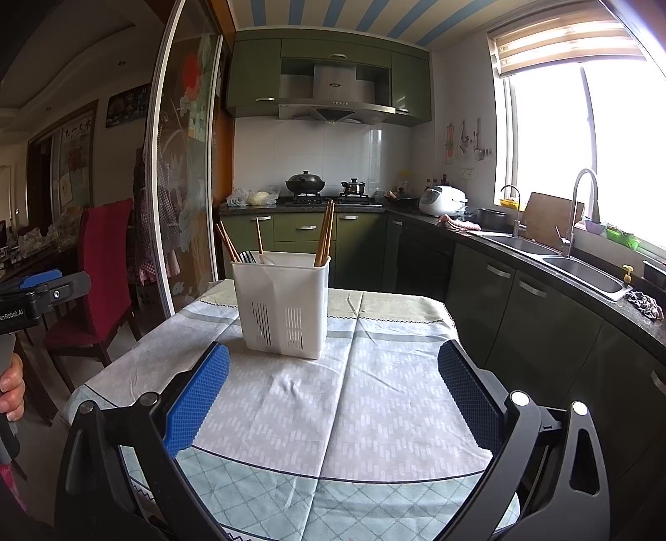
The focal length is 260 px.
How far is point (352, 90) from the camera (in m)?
1.744
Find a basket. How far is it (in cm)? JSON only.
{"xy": [281, 295], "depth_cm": 35.8}
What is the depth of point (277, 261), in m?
0.404
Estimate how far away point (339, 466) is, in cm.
21.8
